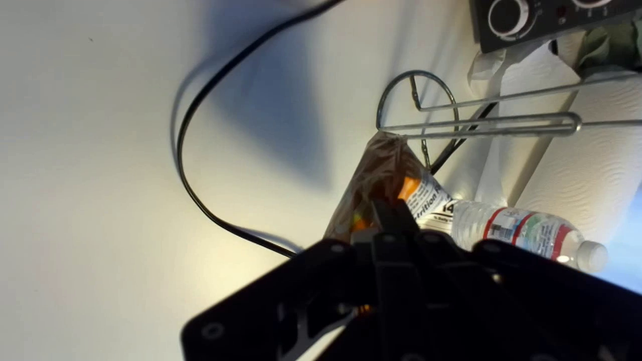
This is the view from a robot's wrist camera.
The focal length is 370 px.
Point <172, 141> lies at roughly 13.8 in from the camera.
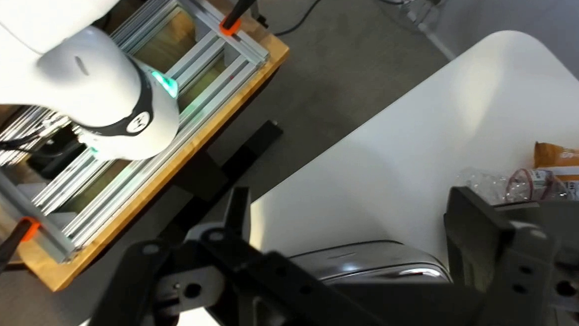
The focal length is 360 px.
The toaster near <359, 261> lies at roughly 16.7 in from the camera.
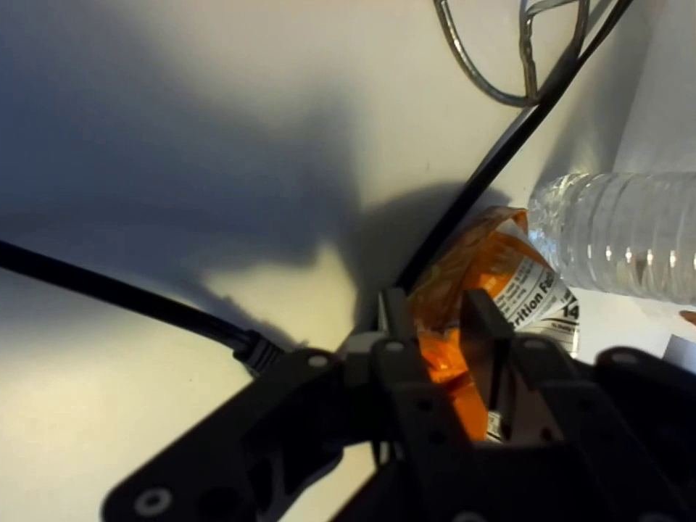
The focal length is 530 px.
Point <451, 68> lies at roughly 9.6 in from the camera.
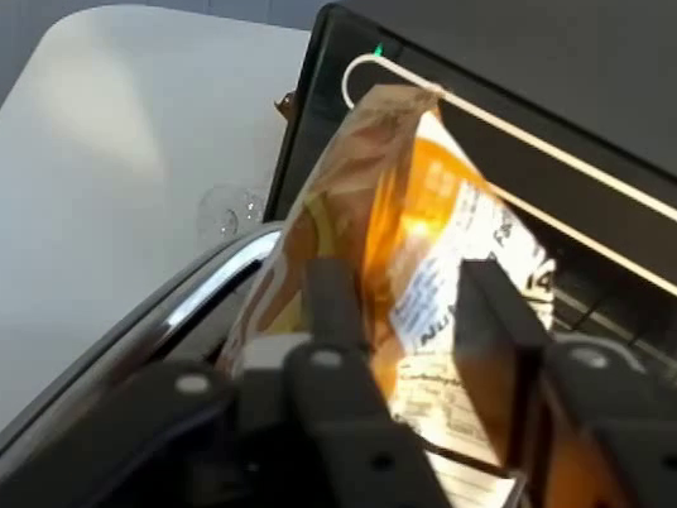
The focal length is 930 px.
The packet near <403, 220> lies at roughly 7.4 in from the camera.
